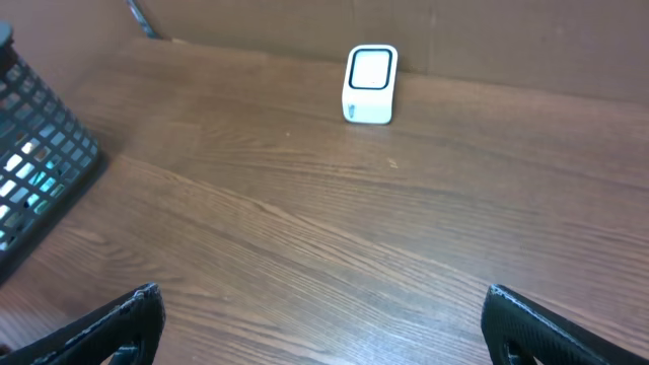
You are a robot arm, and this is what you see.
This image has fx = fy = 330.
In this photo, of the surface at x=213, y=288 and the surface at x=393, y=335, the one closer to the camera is the surface at x=393, y=335.
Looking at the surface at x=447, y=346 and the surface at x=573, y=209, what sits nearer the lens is the surface at x=447, y=346.
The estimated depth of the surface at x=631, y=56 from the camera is 48.8 centimeters.
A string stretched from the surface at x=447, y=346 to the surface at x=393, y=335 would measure 6.5 centimeters.
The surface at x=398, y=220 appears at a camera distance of 50.2 centimeters.
